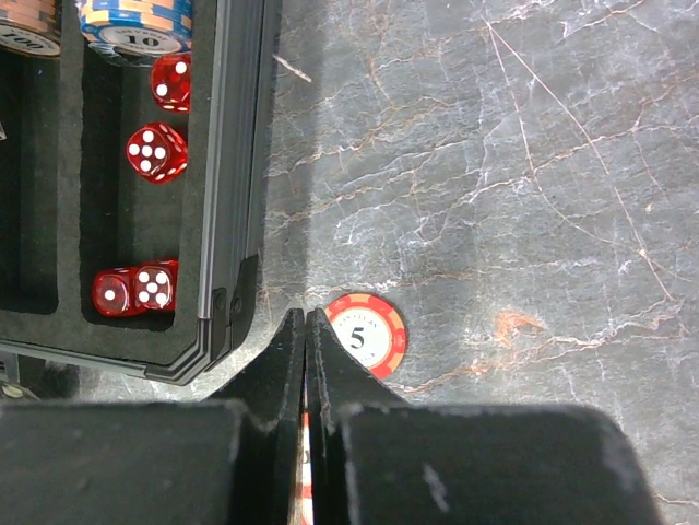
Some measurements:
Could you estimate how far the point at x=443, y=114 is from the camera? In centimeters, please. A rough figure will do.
20
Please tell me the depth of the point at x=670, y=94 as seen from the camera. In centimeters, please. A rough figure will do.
18
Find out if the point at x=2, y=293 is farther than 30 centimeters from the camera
no
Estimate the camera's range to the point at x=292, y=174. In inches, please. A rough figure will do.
8
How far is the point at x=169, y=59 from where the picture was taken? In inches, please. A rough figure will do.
7
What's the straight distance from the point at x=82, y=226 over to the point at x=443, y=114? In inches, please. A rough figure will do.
6
